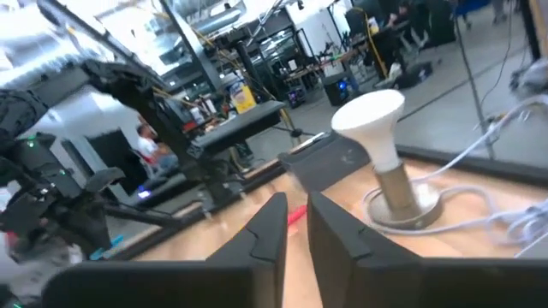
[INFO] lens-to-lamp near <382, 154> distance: 0.36 meters
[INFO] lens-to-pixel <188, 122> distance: 3.73 meters
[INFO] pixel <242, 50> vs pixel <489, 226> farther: Pixel <242, 50>
